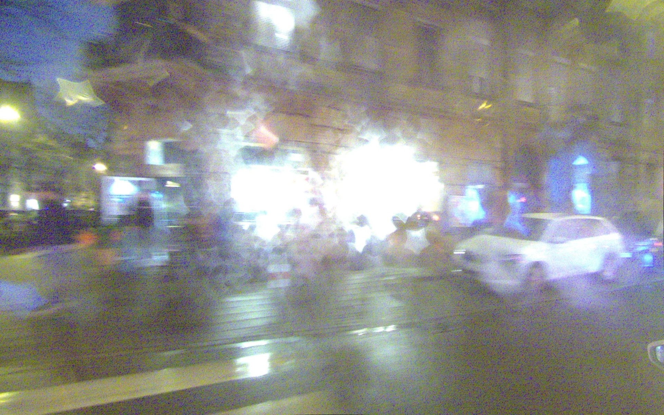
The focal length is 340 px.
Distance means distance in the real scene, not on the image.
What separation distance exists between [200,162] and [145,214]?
169cm

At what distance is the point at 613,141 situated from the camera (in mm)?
16089

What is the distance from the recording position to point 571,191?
15948mm

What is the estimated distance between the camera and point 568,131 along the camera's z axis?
14.1 metres

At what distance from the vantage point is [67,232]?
4883 millimetres

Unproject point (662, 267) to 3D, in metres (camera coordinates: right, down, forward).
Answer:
(8.37, 1.42, 8.70)

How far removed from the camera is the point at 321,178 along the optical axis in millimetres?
9478

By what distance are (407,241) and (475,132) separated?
474cm

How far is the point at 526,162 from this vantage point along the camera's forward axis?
13944mm

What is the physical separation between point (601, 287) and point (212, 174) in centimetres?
885

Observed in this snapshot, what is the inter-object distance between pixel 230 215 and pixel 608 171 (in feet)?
58.6

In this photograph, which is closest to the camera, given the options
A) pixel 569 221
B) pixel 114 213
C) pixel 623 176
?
pixel 569 221

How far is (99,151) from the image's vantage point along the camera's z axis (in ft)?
115

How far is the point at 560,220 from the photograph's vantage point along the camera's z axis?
712cm

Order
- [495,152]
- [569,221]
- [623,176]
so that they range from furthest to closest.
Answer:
1. [623,176]
2. [495,152]
3. [569,221]

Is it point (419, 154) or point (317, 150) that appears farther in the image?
point (419, 154)

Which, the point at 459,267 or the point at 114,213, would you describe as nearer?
the point at 459,267

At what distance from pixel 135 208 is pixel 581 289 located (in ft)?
31.9

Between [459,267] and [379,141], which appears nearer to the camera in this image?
[379,141]

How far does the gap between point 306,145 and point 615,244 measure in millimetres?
7718

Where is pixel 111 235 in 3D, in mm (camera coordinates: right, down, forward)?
(-5419, 587, 8262)

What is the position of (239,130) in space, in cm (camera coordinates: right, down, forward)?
(-240, -193, 859)

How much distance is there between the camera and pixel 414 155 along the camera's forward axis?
11.0m
